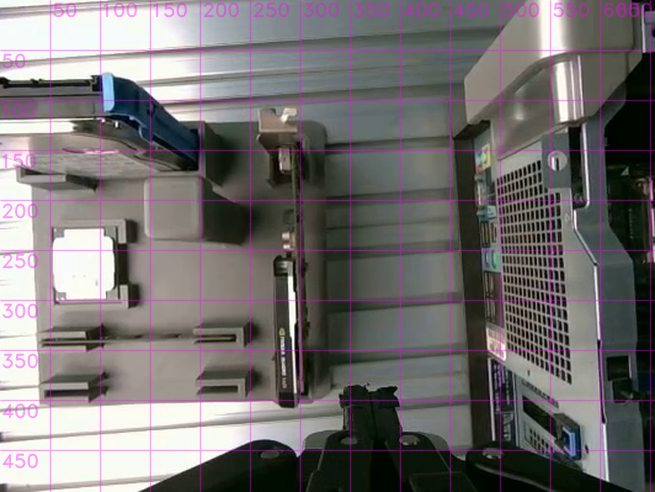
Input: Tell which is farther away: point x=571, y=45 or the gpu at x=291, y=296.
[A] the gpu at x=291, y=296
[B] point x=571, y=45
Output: [A] the gpu at x=291, y=296
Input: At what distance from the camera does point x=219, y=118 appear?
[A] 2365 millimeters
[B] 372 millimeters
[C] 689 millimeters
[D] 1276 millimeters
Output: [B] 372 millimeters
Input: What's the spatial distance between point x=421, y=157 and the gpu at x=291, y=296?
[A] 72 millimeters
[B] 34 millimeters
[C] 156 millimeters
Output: [C] 156 millimeters
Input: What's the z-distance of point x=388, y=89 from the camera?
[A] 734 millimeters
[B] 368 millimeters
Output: [B] 368 millimeters
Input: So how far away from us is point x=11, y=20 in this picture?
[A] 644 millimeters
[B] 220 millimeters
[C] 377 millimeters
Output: [C] 377 millimeters
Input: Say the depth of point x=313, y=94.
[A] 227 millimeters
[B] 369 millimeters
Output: [B] 369 millimeters
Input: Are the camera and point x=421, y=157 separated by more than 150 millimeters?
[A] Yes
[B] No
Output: [A] Yes
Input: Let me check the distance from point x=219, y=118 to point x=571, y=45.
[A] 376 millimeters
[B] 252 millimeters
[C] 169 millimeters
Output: [B] 252 millimeters
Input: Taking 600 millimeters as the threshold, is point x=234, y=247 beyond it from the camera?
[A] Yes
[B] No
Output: [B] No
